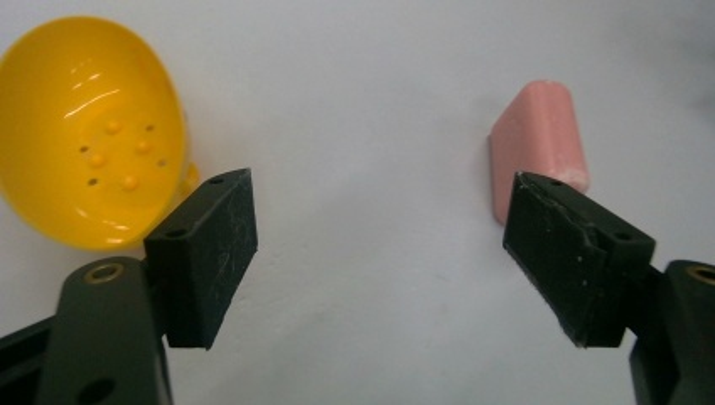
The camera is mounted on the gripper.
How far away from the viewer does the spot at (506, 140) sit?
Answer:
227 mm
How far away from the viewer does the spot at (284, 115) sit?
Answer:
240 mm
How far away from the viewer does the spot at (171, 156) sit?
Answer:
186 mm
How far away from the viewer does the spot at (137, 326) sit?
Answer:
57 mm
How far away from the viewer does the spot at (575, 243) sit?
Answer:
77 mm
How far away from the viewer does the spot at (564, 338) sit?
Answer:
199 mm
